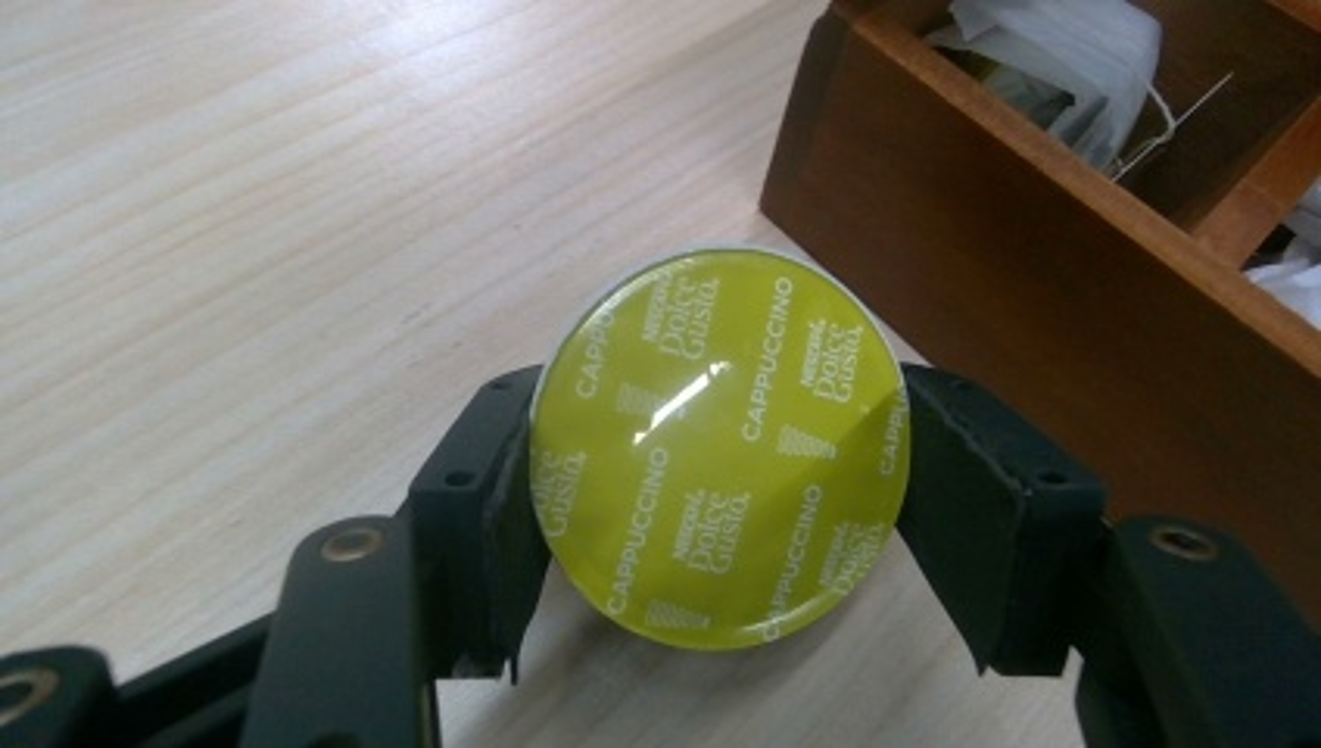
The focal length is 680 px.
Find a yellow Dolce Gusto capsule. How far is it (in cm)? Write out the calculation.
Pixel: (718, 469)
Edge pixels: (719, 250), (719, 649)
Size in the image = 649 - 250 = 399 px
Physical size ~ 4.8 cm
Depth = focal length * physical size / size in the image = 680 * 4.8 / 399 = 8.2 cm
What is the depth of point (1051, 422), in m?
0.125
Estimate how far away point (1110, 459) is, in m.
0.119
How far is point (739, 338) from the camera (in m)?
0.080
